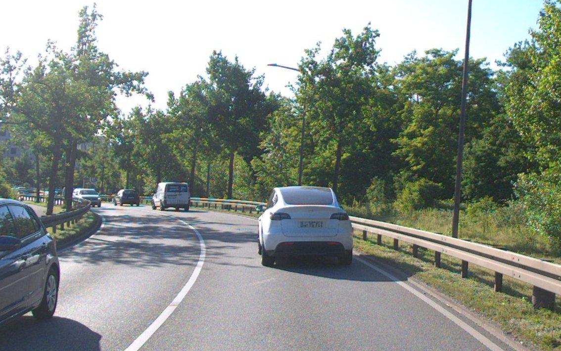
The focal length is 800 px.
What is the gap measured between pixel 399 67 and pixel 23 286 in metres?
53.7

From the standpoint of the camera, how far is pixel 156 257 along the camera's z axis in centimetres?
1909

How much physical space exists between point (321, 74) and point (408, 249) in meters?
13.3

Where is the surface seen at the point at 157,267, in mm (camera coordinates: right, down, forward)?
(-2470, 1770, 16401)

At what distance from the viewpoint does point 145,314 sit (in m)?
10.1

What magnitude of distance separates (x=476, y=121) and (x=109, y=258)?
39.1m

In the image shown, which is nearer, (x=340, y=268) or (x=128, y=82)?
(x=340, y=268)

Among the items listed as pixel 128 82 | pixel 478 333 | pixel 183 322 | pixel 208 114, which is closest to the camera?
pixel 478 333

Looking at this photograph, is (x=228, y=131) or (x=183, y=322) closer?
(x=183, y=322)

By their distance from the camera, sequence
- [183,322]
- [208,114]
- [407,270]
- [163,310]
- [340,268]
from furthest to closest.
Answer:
1. [208,114]
2. [340,268]
3. [407,270]
4. [163,310]
5. [183,322]

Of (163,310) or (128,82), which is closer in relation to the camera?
(163,310)

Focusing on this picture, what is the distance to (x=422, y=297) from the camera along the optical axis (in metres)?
11.4

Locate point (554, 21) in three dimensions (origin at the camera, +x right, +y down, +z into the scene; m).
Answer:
(6.90, -3.70, 19.66)

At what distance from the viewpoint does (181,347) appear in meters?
7.87

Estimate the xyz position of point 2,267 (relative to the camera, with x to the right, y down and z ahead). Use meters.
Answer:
(-2.69, 0.86, 8.06)

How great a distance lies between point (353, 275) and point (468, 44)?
47.1 feet

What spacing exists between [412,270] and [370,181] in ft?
165

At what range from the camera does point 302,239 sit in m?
15.7

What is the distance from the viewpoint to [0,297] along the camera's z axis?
804 cm

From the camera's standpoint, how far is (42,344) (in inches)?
321

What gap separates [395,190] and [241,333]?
47.6 m

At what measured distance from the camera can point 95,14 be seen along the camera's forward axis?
136ft

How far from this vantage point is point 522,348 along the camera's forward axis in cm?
756
